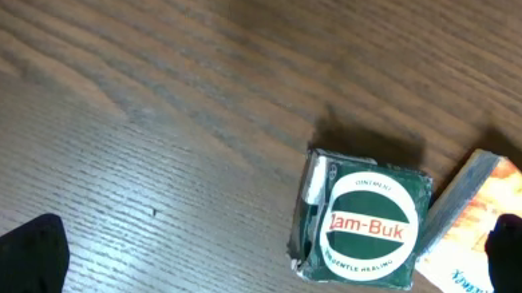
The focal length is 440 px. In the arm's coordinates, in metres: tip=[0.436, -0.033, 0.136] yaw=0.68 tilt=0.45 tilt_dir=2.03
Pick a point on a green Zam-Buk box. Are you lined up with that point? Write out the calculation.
Green Zam-Buk box: pixel (360, 212)
Going straight down, the gripper lands at: (243, 144)
Offset right in the picture ≈ 0.057 m
Offset up in the picture ≈ -0.030 m
Picture right, in the arm's axes = (cos(yaw), sin(yaw)) = (cos(0.68), sin(0.68)) = (0.778, 0.629)
Picture up, in the arm's axes = (-sin(yaw), cos(yaw)) = (-0.629, 0.778)
Move = offset right × picture right + offset up × picture up = 0.057 × (0.778, 0.629) + (-0.030) × (-0.629, 0.778) = (0.063, 0.013) m
New position = tip + move = (0.436, -0.033) + (0.063, 0.013) = (0.499, -0.020) m
Length of the move = √(0.063² + 0.013²) = 0.064 m
Lined up (within 0.02 m)? 0.064 ≥ 0.02, so no
